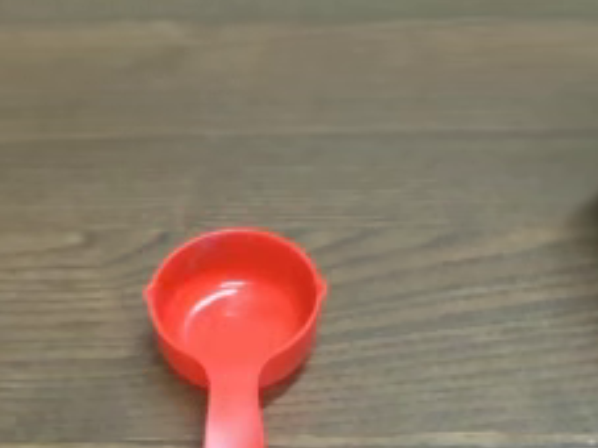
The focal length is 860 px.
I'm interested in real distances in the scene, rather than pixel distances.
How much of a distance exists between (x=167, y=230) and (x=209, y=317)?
82 millimetres

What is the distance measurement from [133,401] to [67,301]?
0.065 metres

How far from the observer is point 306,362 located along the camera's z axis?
337 mm

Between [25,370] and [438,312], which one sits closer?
[25,370]

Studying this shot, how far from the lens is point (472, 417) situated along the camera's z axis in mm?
316

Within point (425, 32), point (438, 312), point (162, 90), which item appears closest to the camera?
point (438, 312)

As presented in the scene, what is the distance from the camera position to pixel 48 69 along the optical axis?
53.8cm

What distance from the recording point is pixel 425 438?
1.011 feet

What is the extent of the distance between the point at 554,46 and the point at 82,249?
348 mm

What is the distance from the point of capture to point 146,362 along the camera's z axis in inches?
13.25

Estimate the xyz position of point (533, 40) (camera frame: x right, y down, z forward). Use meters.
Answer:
(0.159, -0.125, 0.577)

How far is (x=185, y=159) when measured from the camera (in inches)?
17.85

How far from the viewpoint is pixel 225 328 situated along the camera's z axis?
0.331m

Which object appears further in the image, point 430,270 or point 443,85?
point 443,85

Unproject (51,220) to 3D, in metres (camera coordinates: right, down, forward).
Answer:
(-0.119, -0.002, 0.409)

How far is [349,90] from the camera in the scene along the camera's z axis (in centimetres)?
51.6

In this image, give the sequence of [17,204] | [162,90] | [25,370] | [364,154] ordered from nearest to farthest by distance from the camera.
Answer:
[25,370], [17,204], [364,154], [162,90]

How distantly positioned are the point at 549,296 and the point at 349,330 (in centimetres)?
8.8

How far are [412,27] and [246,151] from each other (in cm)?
19.7

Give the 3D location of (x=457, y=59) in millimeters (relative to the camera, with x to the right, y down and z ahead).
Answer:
(103, -108, 554)

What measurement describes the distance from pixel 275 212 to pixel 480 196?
10.2 centimetres

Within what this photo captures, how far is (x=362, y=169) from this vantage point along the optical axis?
0.447 metres
